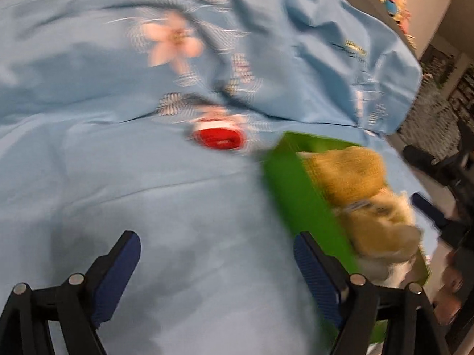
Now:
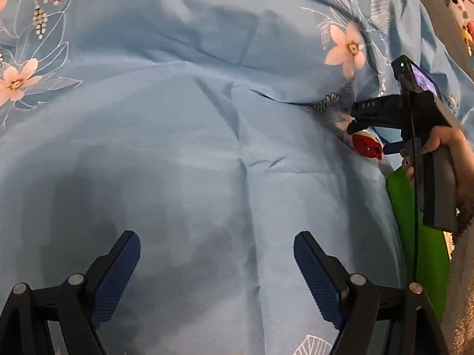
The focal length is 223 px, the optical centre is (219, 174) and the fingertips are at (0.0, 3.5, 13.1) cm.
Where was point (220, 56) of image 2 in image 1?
[56, 100]
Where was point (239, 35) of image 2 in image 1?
[60, 77]
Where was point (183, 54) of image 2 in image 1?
[31, 109]
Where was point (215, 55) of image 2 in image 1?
[51, 101]
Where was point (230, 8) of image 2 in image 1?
[42, 57]
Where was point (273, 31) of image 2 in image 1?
[87, 58]
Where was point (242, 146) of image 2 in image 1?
[66, 188]
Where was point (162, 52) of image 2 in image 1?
[15, 114]
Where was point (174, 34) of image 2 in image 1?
[15, 97]
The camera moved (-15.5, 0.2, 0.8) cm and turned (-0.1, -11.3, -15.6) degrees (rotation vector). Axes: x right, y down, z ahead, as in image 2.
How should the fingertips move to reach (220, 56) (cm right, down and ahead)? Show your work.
Same point in image 1: (56, 100)
Lens distortion: too large to triangulate
Depth by eye: about 28.4 cm
Right of the camera: about 0.2 cm
Down from the camera: about -16.8 cm
Offset = (right, down, depth) - fingertips = (0.2, -16.8, 28.4) - (0.0, 3.5, 13.1) = (0.2, -20.3, 15.3) cm
Would closing now pinch that exact spot? no
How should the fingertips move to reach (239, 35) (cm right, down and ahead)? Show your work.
Same point in image 1: (60, 77)
Lens distortion: too large to triangulate
Depth by eye: about 25.5 cm
Right of the camera: about 2.7 cm
Down from the camera: about -18.7 cm
Offset = (right, down, depth) - fingertips = (2.7, -18.7, 25.5) - (0.0, 3.5, 13.1) = (2.7, -22.2, 12.4) cm
Would closing now pinch that exact spot? no
